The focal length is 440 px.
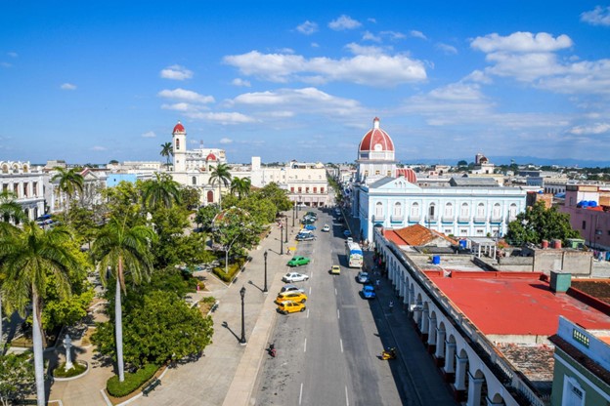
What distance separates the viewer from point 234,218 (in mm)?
47750

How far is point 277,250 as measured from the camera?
6244 centimetres

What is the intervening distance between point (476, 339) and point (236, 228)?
3148cm

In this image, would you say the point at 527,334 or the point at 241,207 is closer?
the point at 527,334

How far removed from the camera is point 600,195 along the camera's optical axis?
74.6 metres

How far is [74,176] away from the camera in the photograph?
4912 centimetres

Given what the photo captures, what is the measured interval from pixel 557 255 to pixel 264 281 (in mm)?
25448

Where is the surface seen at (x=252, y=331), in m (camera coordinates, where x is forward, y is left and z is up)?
(31.69, 3.79, -9.32)

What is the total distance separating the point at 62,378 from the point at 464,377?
2164 centimetres

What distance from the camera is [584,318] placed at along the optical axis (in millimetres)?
21250

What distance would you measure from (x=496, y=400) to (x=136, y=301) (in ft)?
65.4

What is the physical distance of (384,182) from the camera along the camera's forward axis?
69938 millimetres

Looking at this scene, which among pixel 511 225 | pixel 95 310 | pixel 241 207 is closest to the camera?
pixel 95 310

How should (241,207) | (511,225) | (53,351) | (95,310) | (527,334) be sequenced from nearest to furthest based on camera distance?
(527,334), (53,351), (95,310), (511,225), (241,207)

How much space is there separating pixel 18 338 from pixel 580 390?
103 ft

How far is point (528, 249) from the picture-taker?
3325 cm

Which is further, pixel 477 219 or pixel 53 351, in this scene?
pixel 477 219

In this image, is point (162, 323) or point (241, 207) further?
point (241, 207)

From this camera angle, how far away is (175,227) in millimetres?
38000

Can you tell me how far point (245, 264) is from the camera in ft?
172

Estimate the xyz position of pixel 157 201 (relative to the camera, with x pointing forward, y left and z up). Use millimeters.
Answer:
(52719, 17737, 177)

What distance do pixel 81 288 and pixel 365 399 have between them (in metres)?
18.6

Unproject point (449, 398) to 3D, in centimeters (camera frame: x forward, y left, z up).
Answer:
(2253, -743, -1010)
